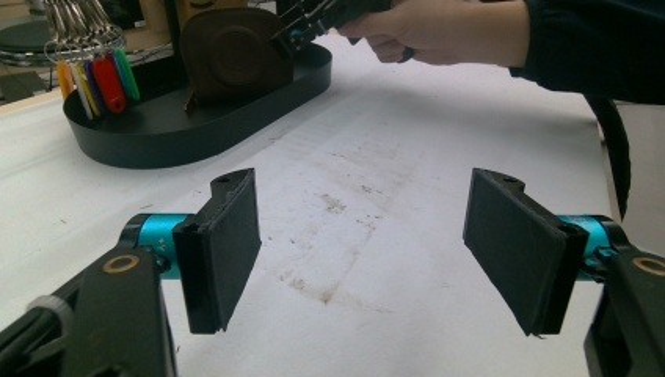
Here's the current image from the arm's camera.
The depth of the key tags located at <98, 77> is 28.8 centimetres.
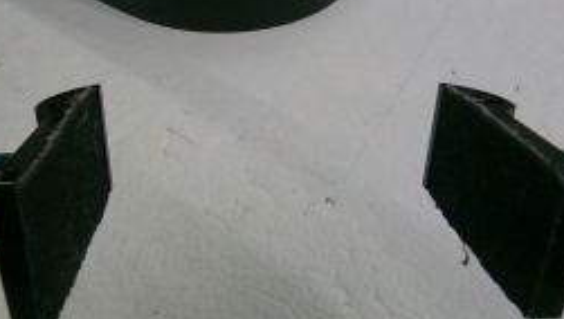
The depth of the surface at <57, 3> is 22.0 centimetres.
